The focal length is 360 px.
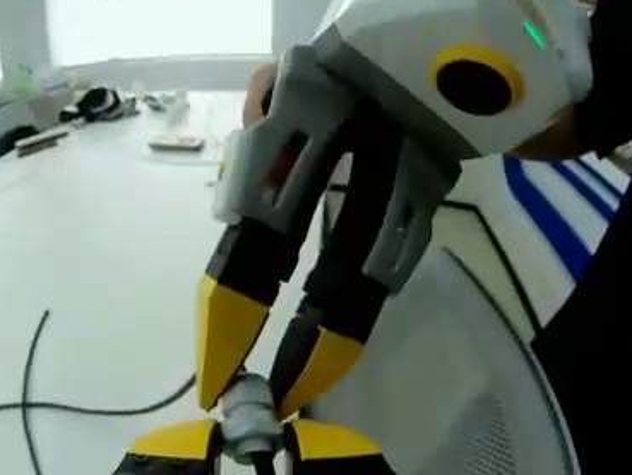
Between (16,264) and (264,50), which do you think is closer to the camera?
(16,264)

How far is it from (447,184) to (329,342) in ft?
0.251

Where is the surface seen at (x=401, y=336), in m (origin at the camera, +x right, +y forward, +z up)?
(0.077, 0.306, -0.085)

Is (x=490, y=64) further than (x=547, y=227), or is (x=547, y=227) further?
(x=547, y=227)

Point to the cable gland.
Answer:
[245, 415]

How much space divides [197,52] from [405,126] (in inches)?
91.12

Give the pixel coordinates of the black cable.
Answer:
(26, 405)

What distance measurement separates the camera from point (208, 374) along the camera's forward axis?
108 millimetres

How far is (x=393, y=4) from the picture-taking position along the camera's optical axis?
0.077m

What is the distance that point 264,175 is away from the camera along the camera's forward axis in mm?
110

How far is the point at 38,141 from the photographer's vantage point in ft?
3.318

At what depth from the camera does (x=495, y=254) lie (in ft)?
7.089

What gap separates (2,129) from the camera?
1048 millimetres

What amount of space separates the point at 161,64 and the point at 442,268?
2.296 metres

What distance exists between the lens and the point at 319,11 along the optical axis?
1904 millimetres

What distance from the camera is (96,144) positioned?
3.381 ft

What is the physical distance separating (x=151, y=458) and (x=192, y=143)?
3.415 feet

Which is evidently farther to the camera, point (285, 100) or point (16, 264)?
point (16, 264)

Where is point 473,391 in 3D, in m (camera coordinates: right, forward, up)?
(0.113, 0.219, -0.103)
